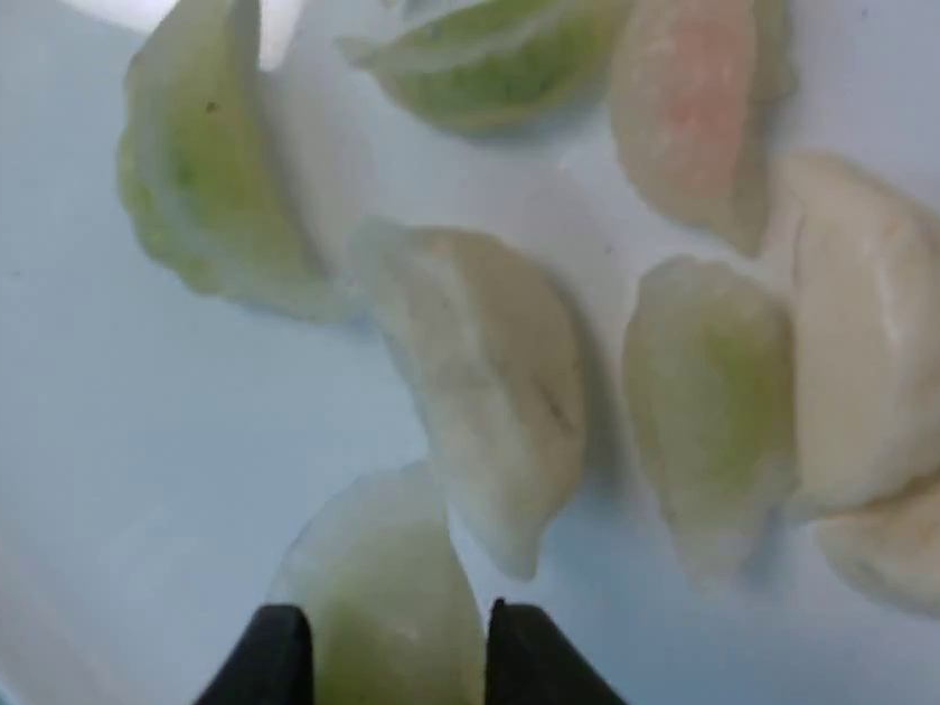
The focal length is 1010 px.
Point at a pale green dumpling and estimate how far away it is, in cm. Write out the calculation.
Pixel: (707, 331)
Endpoints: (705, 264), (711, 580)
Span in the image = √((711 − 705)² + (580 − 264)²) = 316 px
Actual span ≈ 5.7 cm
Depth = focal length × actual span ÷ span in the image = 1010 × 5.7 ÷ 316 = 18.2 cm
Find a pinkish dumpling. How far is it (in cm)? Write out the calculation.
Pixel: (703, 63)
Endpoints: (610, 96), (755, 125)
Span in the image = √((755 − 610)² + (125 − 96)²) = 148 px
Actual span ≈ 2.3 cm
Depth = focal length × actual span ÷ span in the image = 1010 × 2.3 ÷ 148 = 15.7 cm
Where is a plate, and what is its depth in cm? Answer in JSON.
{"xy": [81, 434], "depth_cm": 20.3}
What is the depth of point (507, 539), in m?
0.178
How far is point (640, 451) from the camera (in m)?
0.179
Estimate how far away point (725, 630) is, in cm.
18.7
